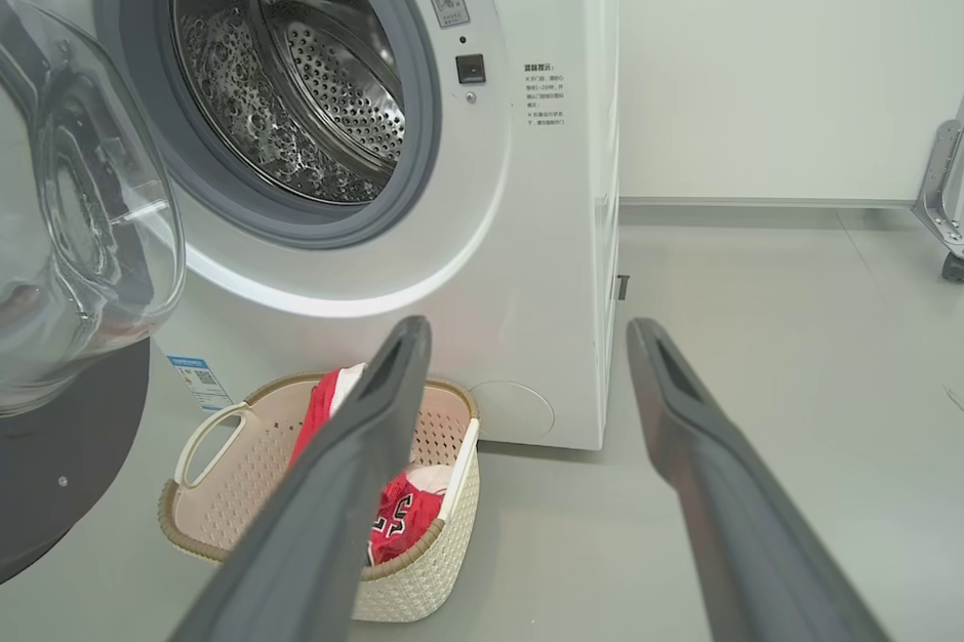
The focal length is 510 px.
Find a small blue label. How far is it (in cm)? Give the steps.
Pixel: (197, 380)
Opposite edges: (184, 357), (221, 409)
Size in the image = √((221 − 184)² + (409 − 357)²) = 64 px
True size ≈ 8.8 cm
Depth = focal length × true size / size in the image = 510 × 8.8 / 64 = 70.1 cm
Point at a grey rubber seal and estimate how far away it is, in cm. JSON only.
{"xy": [429, 123], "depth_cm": 41.5}
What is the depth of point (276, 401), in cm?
57.9
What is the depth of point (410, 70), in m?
0.393
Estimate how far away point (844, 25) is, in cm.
77.1
